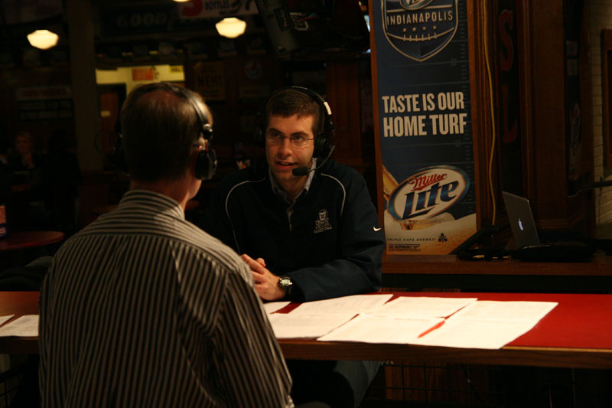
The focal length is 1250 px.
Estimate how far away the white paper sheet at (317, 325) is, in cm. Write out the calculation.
Edges: (269, 316), (353, 316)
True size parallel to the image plane ~ 19.9 cm
Size in the image = 353 - 269 = 84 px
Depth = focal length * true size / size in the image = 1250 * 19.9 / 84 = 296.1 cm
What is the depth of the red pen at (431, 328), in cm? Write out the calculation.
Edges: (418, 338), (445, 320)
True size parallel to the image plane ~ 7.2 cm
Size in the image = sqrt((445 - 418)**2 + (338 - 320)**2) = 32 px
Depth = focal length * true size / size in the image = 1250 * 7.2 / 32 = 281.2 cm
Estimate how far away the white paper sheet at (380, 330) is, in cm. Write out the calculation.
Edges: (317, 340), (443, 319)
True size parallel to the image plane ~ 29.2 cm
Size in the image = sqrt((443 - 317)**2 + (340 - 319)**2) = 128 px
Depth = focal length * true size / size in the image = 1250 * 29.2 / 128 = 285.2 cm
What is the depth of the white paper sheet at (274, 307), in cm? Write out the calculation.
Edges: (264, 308), (290, 301)
True size parallel to the image plane ~ 6.7 cm
Size in the image = sqrt((290 - 264)**2 + (308 - 301)**2) = 27 px
Depth = focal length * true size / size in the image = 1250 * 6.7 / 27 = 310.2 cm
